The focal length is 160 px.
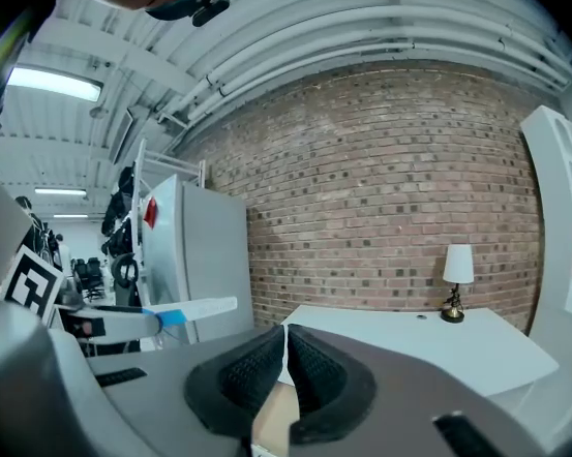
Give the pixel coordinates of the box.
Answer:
(275,423)

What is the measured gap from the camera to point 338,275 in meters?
0.875

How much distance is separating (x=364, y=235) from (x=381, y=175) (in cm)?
36.0

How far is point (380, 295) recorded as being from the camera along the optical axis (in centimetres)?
76.4

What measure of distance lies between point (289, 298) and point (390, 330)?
2.128 feet

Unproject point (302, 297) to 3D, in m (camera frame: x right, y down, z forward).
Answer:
(0.109, 0.452, 0.963)

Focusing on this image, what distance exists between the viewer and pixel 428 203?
2.218 ft

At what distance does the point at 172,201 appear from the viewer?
0.629m

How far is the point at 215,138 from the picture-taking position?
139.8 cm

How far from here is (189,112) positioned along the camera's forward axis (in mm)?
1218

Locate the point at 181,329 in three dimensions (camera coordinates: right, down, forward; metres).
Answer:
(-0.530, 0.494, 0.607)

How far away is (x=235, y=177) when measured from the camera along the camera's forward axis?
1.249m

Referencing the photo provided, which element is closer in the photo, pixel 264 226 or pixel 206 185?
pixel 264 226

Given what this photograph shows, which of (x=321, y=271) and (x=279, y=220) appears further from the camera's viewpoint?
(x=279, y=220)

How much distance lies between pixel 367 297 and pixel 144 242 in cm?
141.1

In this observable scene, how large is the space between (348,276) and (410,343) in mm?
479

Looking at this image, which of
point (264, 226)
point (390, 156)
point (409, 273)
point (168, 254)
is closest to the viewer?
point (168, 254)

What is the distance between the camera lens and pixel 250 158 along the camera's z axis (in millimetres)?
1186
